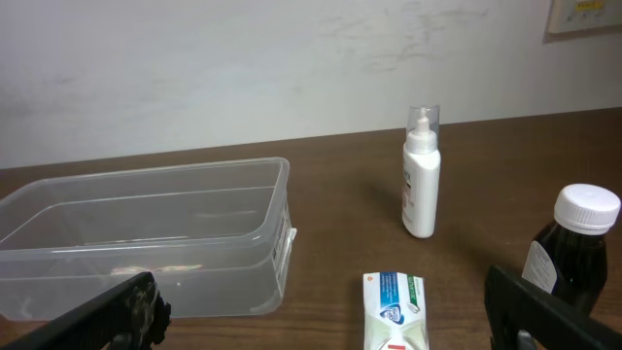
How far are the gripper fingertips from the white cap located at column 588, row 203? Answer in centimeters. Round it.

20 centimeters in a straight line.

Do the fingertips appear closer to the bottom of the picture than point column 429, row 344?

No.

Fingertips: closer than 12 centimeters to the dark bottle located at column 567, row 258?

No.

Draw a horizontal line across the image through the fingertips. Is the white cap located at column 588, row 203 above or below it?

In the image, the white cap located at column 588, row 203 is above the fingertips.

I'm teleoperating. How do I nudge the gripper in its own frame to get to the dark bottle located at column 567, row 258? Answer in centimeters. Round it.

Go 17 centimeters right, 7 centimeters down and 10 centimeters forward.

